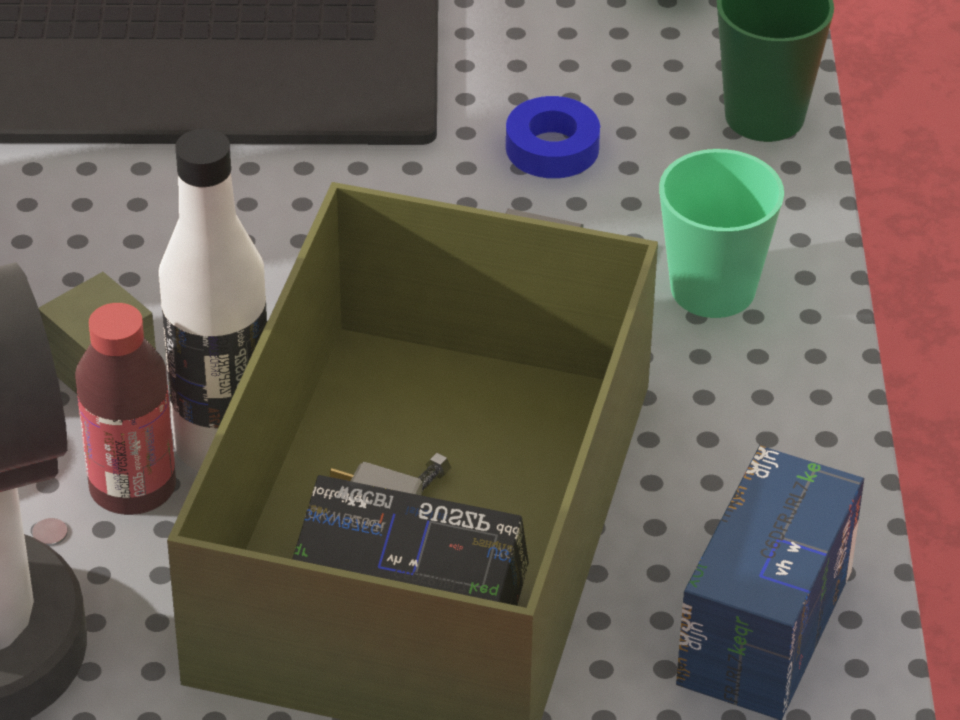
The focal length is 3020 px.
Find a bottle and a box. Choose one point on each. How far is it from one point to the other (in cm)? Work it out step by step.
Bottle: pixel (125, 414), depth ≈ 172.0 cm
Box: pixel (768, 582), depth ≈ 163.7 cm
Difference across the image ≈ 36.9 cm
Depth difference = 172.0 − 163.7 = 8.3 cm
Distance = √(difference across the image² + depth difference²) = √(36.9² + 8.3²) = 37.8 cm
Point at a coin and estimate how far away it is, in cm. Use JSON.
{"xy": [50, 531], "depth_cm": 176.6}
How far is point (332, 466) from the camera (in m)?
1.804
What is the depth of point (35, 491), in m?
1.791
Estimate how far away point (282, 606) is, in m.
1.615
